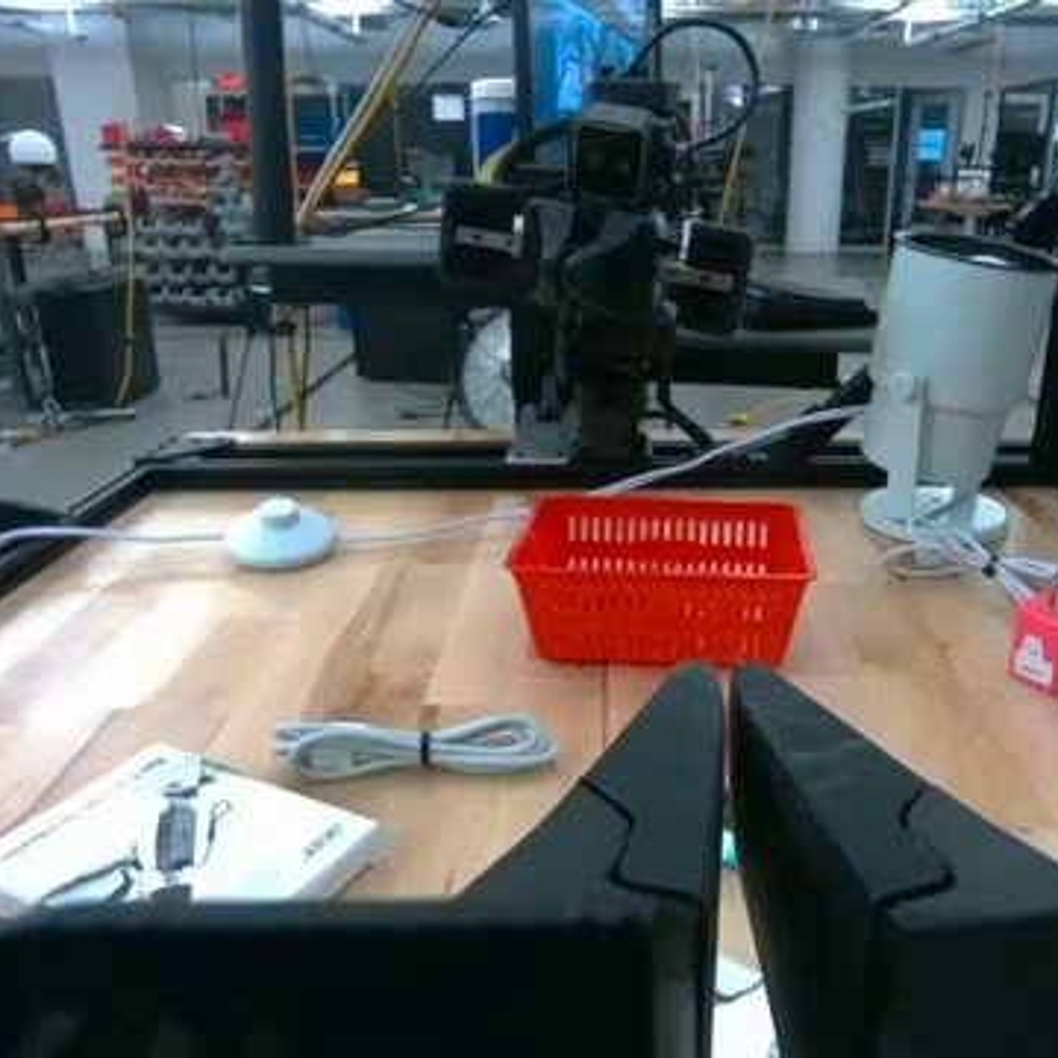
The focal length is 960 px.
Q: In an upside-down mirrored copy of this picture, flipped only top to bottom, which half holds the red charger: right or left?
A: right
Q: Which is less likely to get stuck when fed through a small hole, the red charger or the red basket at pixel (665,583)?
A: the red charger
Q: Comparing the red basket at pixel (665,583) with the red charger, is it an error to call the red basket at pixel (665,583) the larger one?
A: no
